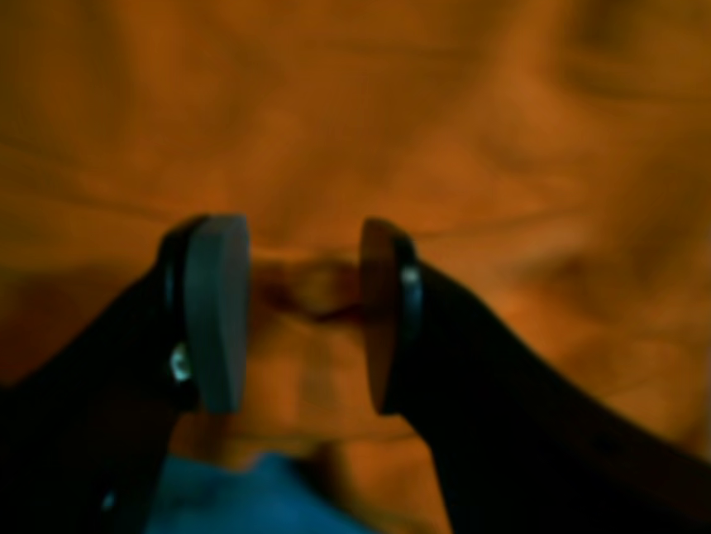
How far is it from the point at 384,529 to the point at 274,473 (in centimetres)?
4.4

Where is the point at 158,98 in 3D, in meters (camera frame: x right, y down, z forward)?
(-0.079, -0.067, 0.173)

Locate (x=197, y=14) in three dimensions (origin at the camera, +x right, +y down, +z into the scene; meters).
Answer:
(-0.064, -0.102, 0.178)

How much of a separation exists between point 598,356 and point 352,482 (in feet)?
0.333

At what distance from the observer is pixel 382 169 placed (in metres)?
0.182

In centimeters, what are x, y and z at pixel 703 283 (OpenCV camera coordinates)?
(12.7, 0.6, 18.3)

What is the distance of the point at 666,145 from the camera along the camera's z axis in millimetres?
189

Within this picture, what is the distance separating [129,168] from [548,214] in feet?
0.539

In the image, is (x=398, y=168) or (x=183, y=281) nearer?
(x=183, y=281)

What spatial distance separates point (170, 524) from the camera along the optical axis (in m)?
0.163

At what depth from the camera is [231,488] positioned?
0.543 feet

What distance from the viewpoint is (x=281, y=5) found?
182 millimetres

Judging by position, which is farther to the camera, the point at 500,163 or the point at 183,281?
the point at 500,163

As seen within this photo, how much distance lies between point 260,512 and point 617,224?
173mm

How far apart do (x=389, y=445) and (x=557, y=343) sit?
7.3 cm

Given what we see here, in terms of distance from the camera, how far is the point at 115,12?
0.171 metres

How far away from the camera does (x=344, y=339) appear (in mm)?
163

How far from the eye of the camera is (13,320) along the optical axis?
0.528ft

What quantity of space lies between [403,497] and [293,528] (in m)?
0.043

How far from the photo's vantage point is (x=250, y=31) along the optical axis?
0.181m
